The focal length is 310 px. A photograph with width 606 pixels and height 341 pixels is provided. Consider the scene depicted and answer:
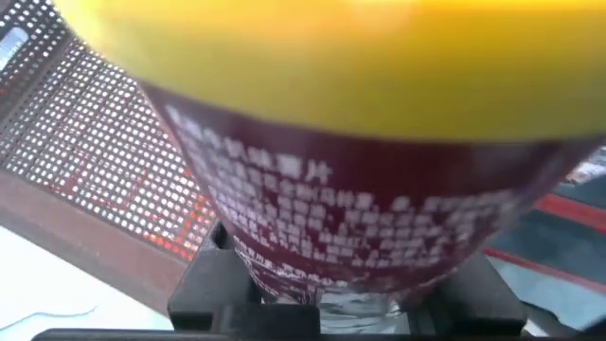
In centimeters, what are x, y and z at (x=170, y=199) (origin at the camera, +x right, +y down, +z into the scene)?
(-15.8, 2.7, 37.1)

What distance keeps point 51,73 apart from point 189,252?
30.9cm

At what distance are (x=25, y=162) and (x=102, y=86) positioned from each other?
0.441ft

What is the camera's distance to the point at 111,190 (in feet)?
1.229

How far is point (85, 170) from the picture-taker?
0.383m

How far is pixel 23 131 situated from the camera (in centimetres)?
39.4

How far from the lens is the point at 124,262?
32.6 centimetres

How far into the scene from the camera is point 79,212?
0.370m

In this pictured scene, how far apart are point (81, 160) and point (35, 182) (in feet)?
0.208

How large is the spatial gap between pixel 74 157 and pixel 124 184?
78 millimetres

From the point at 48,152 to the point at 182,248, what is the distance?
0.218 m

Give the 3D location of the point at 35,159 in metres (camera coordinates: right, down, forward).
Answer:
(-0.337, -0.022, 0.387)

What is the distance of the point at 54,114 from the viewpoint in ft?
1.307

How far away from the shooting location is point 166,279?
1.044 feet

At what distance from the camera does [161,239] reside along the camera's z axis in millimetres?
359

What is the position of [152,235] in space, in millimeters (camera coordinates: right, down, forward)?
(-174, 68, 361)

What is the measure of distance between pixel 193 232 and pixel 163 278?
6.1cm

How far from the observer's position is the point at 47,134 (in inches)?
15.47
